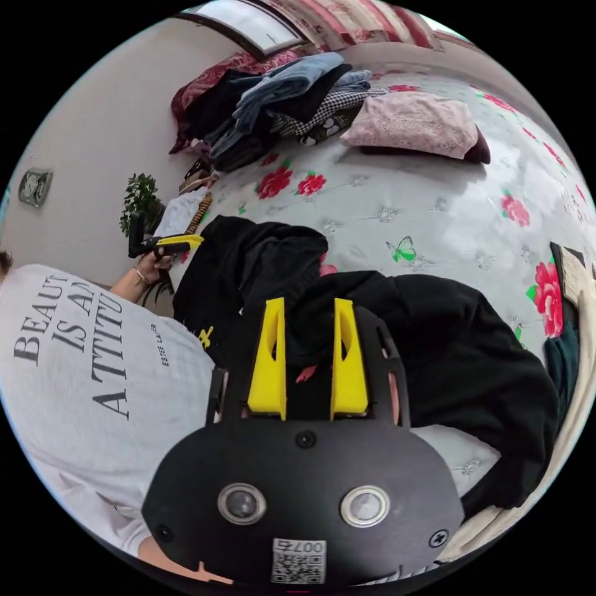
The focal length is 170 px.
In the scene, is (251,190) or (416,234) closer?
(416,234)

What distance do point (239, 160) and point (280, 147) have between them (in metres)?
0.222

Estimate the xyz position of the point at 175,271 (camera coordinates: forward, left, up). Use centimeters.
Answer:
(75.0, 62.9, 16.2)

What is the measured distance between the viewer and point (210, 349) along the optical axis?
432 mm

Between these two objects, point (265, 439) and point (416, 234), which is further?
point (416, 234)

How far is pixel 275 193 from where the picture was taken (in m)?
0.463

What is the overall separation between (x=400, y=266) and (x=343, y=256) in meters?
0.105

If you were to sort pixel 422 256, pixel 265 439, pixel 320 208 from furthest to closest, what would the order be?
pixel 320 208, pixel 422 256, pixel 265 439

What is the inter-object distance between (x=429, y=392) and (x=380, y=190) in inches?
14.68

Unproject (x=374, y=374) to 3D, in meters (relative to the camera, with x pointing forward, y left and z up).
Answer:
(0.066, -0.032, -0.030)

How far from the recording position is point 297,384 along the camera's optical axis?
0.950ft

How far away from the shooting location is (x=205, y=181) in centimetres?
79.9

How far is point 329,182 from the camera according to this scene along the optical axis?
0.367 m

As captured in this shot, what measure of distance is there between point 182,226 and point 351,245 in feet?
2.624

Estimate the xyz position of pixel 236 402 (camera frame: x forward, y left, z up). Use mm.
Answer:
(60, 24, -39)

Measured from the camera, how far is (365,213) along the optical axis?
303 mm

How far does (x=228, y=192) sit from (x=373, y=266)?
707 millimetres

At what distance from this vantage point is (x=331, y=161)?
1.243 feet

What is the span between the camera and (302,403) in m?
0.275

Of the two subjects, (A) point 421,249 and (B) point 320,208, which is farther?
(B) point 320,208

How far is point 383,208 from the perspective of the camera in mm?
285

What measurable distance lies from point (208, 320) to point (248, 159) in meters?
0.699

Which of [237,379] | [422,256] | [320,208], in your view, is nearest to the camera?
[237,379]
